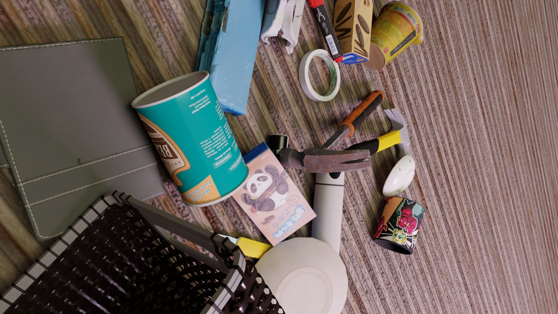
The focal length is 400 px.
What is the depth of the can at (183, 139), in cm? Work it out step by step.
Edge pixels: (166, 81), (217, 202)
Real size across the view ~ 16.9 cm
Size in the image = sqrt((217 - 166)**2 + (202 - 81)**2) = 131 px
Depth = focal length * real size / size in the image = 400 * 16.9 / 131 = 51.6 cm
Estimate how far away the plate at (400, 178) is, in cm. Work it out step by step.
Edge pixels: (411, 155), (386, 196)
Real size across the view ~ 10.5 cm
Size in the image = sqrt((411 - 386)**2 + (196 - 155)**2) = 48 px
Depth = focal length * real size / size in the image = 400 * 10.5 / 48 = 87.5 cm
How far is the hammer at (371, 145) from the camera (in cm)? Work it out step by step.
Edge pixels: (329, 173), (408, 147)
Real size across the view ~ 16.4 cm
Size in the image = sqrt((408 - 329)**2 + (173 - 147)**2) = 83 px
Depth = focal length * real size / size in the image = 400 * 16.4 / 83 = 79.0 cm
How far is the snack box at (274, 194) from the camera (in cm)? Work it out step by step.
Edge pixels: (244, 155), (297, 230)
Real size across the view ~ 14.3 cm
Size in the image = sqrt((297 - 244)**2 + (230 - 155)**2) = 92 px
Depth = focal length * real size / size in the image = 400 * 14.3 / 92 = 62.2 cm
